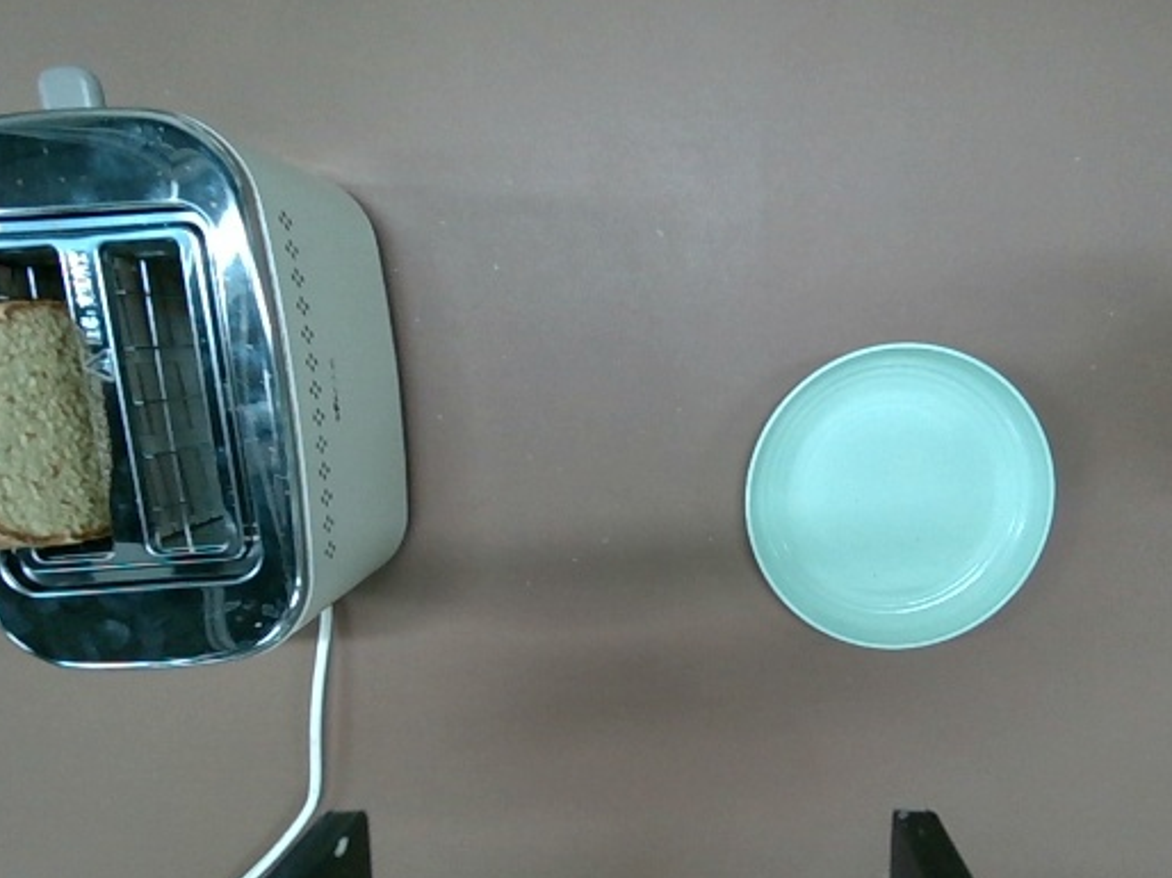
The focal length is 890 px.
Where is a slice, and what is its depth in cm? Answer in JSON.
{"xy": [30, 429], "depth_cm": 38.0}
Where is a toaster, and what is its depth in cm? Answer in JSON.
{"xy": [217, 274], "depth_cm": 38.1}
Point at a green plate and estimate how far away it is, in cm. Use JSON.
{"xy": [901, 486], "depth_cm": 58.0}
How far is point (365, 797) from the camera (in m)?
0.616
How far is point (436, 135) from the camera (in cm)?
54.5
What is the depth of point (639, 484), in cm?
58.3
